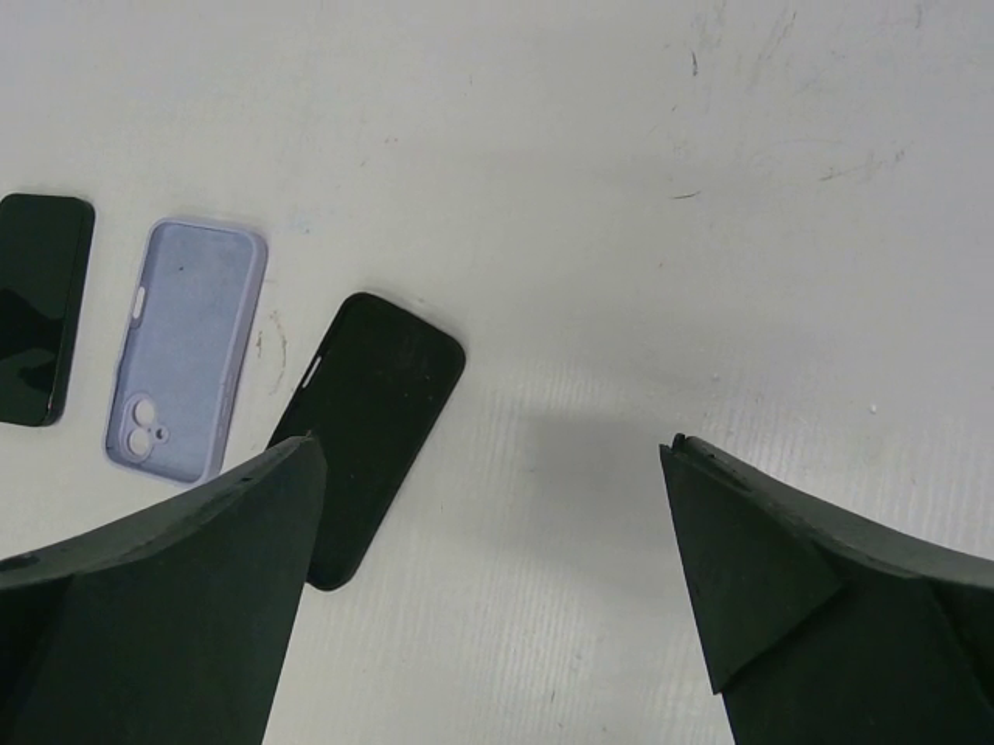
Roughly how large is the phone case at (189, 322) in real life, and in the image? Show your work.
Physical size ≈ 15.1 cm
Edge pixels: (156, 476), (211, 226)
Size in pixels = √((211 − 156)² + (476 − 226)²) = 256 px
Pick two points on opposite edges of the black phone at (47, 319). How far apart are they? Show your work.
Physical size ≈ 14.6 cm
Edge pixels: (47, 196), (47, 424)
Size in pixels = 424 − 196 = 228 px
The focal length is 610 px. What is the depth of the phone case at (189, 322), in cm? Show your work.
Depth = focal length × physical size ÷ size in pixels = 610 × 15.1 ÷ 256 = 36.0 cm
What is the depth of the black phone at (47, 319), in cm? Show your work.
Depth = focal length × physical size ÷ size in pixels = 610 × 14.6 ÷ 228 = 39.1 cm
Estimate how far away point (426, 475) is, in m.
0.32
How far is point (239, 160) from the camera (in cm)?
35.8
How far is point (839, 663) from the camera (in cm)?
7.4
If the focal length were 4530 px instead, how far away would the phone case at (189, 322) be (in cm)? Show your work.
Depth = focal length × physical size ÷ size in pixels = 4530 × 15.1 ÷ 256 = 267.2 cm
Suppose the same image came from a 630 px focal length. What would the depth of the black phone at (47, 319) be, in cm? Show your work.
Depth = focal length × physical size ÷ size in pixels = 630 × 14.6 ÷ 228 = 40.3 cm
